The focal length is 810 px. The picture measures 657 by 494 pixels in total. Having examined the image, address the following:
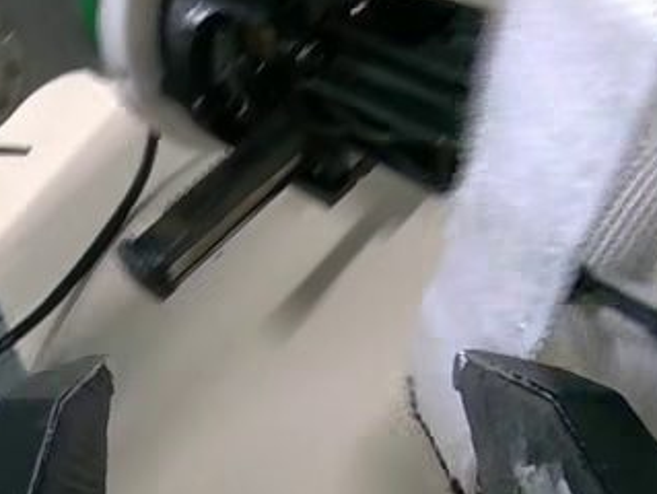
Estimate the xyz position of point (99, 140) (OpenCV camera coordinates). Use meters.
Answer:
(-0.109, -0.051, 0.382)

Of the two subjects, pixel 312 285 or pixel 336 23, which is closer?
pixel 336 23

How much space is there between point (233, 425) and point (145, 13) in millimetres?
102

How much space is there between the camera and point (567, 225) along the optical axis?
91mm

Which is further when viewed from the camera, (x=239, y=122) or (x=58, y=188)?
(x=58, y=188)

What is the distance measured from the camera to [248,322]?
0.23 metres

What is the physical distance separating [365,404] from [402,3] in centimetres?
8.5

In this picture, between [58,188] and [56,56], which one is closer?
[56,56]

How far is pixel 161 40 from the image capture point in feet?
0.53

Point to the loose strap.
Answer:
(557, 110)

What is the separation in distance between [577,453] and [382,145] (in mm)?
99

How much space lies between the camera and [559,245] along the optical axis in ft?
0.30

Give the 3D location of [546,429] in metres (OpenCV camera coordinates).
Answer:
(0.020, 0.017, 0.077)

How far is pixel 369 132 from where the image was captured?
0.16m

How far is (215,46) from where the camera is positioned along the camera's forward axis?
0.16 meters

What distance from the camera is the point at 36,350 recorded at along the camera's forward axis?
0.30 m

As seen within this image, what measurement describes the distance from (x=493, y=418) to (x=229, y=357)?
141mm

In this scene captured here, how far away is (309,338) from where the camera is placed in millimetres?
207
